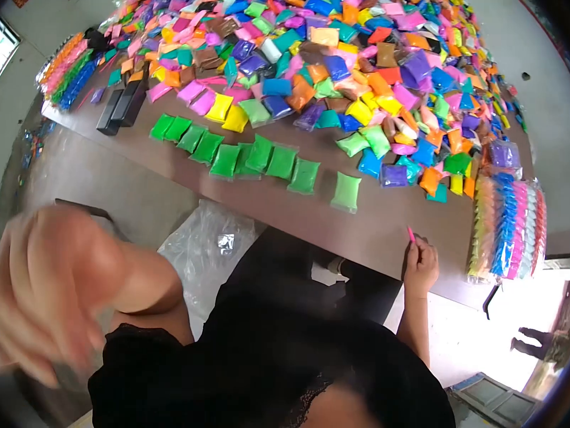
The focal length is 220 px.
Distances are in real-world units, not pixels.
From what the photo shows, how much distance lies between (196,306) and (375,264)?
48.4cm

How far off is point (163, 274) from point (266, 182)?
0.901 feet

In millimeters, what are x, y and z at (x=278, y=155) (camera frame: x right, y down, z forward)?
(-12, -115, 420)

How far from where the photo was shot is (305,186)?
417mm

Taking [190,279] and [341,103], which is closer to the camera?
[341,103]

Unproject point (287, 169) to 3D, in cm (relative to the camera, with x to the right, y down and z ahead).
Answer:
(0.5, -8.7, 42.2)

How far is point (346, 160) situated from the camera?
0.437m

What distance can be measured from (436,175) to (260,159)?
40.6 centimetres

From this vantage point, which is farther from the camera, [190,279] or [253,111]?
[190,279]

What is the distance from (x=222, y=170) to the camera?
423mm

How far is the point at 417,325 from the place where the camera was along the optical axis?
13.56 inches

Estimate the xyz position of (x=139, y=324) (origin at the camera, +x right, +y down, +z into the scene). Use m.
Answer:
(-0.154, 0.122, 0.176)

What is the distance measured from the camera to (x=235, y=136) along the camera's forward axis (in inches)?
17.26

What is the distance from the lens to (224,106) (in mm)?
425

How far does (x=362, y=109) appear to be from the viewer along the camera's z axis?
409 millimetres

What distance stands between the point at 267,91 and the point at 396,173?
331 millimetres

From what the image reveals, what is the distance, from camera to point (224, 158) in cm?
42.3

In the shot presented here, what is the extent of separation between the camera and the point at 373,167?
1.408ft

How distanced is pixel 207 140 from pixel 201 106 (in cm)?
9.7

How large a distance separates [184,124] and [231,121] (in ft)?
0.378
